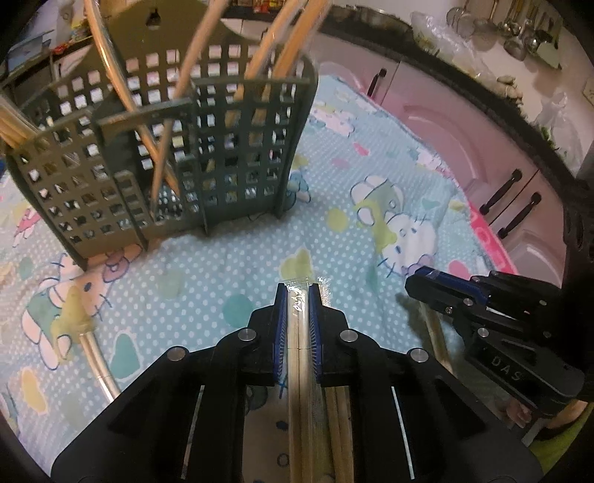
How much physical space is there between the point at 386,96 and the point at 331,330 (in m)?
0.581

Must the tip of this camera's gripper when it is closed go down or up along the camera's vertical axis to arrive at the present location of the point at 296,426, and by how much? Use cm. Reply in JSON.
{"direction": "down", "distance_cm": 7.0}

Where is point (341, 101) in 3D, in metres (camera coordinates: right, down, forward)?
(0.087, -0.263, 0.385)

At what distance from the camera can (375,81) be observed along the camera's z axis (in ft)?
1.470

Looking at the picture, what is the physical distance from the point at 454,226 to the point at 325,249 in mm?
183

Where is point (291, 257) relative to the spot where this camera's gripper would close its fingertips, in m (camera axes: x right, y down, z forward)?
(-0.003, -0.021, 0.029)

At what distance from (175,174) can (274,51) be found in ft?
0.355

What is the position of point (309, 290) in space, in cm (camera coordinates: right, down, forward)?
(0.6, 2.6, 11.2)

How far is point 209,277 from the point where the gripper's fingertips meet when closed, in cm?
5.6

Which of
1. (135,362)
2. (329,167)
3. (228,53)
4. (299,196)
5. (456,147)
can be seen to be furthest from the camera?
(456,147)

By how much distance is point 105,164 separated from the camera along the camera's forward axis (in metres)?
0.080

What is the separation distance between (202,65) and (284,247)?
14.8cm

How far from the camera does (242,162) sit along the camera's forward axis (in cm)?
12.9

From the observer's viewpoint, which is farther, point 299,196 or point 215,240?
point 299,196

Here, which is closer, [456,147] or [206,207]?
[206,207]

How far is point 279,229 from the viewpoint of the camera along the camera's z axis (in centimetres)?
17.1

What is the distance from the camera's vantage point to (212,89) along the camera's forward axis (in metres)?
0.085

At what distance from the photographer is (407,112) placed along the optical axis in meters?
0.432

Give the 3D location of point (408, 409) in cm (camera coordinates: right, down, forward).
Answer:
(3.5, 5.4, 5.0)

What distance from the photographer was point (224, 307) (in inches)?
5.06

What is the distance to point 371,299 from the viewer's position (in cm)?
15.1

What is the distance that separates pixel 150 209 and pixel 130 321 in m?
0.073

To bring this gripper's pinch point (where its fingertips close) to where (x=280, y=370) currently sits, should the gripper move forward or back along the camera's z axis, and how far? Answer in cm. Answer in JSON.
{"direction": "back", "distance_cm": 6.3}

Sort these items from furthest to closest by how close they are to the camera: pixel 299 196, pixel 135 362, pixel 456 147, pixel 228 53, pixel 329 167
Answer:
pixel 456 147 → pixel 329 167 → pixel 299 196 → pixel 228 53 → pixel 135 362

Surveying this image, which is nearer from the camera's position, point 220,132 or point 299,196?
point 220,132

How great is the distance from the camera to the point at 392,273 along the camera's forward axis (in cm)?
17.1

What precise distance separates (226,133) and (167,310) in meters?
0.107
